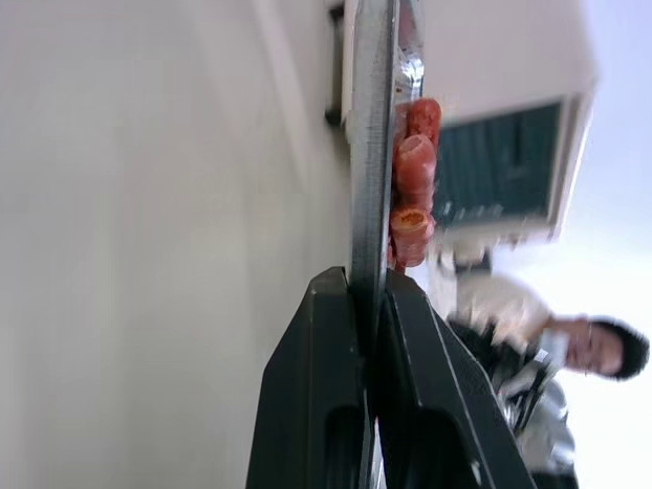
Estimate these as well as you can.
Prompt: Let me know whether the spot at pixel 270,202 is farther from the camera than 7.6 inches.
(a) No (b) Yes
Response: b

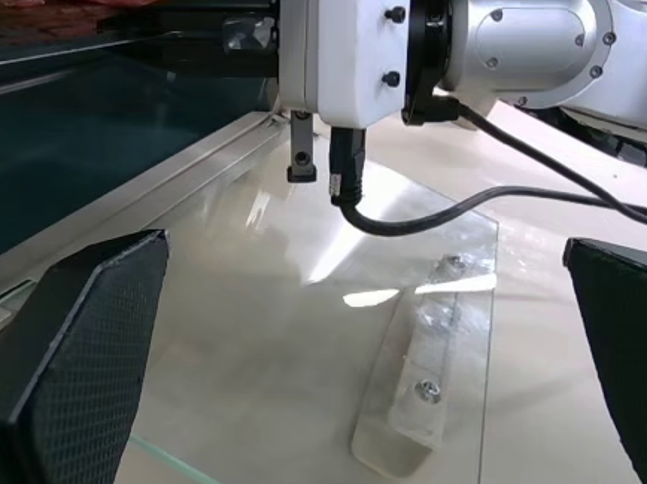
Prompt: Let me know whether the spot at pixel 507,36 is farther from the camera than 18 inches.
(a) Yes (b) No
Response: b

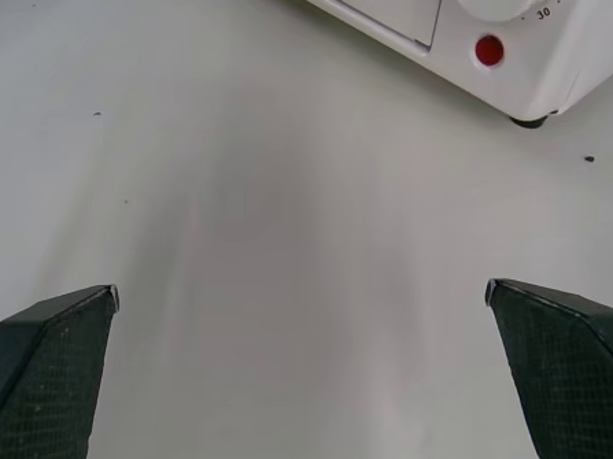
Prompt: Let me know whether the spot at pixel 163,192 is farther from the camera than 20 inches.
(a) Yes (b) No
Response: b

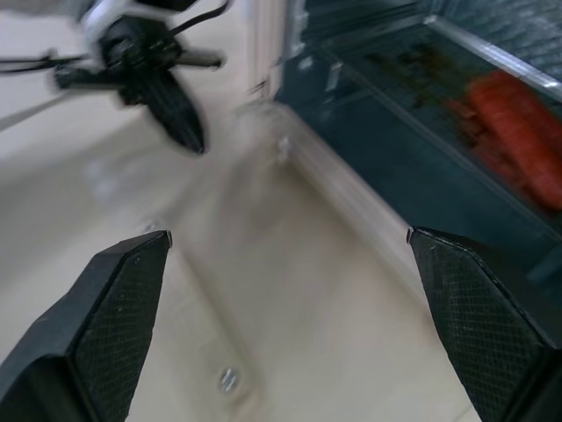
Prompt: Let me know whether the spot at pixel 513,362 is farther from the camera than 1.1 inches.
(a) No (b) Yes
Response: b

